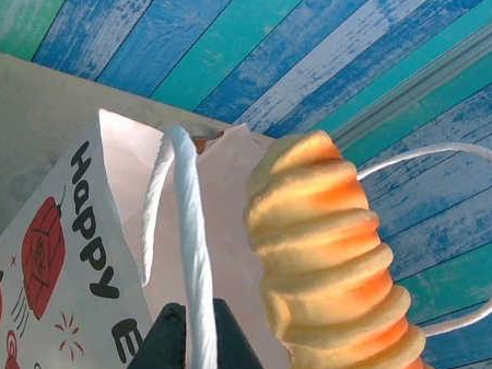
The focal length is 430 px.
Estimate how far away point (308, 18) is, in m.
0.629
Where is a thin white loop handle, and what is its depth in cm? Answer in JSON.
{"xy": [208, 343], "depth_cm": 7.4}
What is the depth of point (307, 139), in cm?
16.7
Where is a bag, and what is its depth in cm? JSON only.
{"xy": [48, 321], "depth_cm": 20.1}
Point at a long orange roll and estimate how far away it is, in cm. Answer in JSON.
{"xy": [335, 306], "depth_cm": 15.0}
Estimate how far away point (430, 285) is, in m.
0.761
